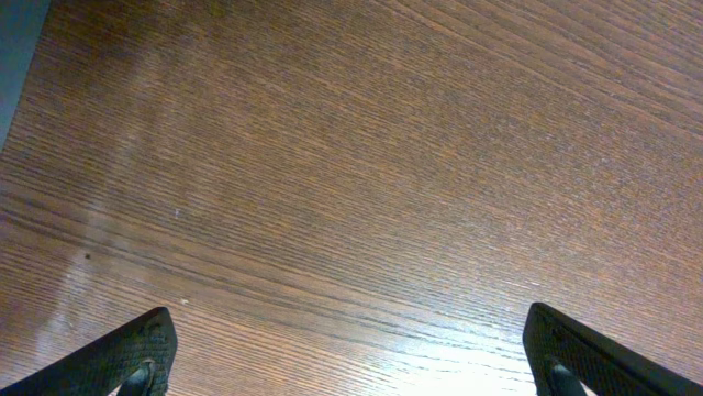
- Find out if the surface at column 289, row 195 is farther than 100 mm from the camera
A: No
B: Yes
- B: Yes
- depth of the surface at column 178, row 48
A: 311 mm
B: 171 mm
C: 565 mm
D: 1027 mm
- B: 171 mm
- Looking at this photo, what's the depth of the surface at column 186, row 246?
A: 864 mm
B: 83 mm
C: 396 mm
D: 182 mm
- D: 182 mm
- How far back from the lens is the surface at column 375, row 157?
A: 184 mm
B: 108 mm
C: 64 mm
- A: 184 mm
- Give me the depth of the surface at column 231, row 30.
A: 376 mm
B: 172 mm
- B: 172 mm
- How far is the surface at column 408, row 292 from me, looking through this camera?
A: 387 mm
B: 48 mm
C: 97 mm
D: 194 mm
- D: 194 mm
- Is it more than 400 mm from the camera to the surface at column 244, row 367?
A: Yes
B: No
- B: No
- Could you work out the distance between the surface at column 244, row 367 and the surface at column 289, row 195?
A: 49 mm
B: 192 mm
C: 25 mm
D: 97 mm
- D: 97 mm
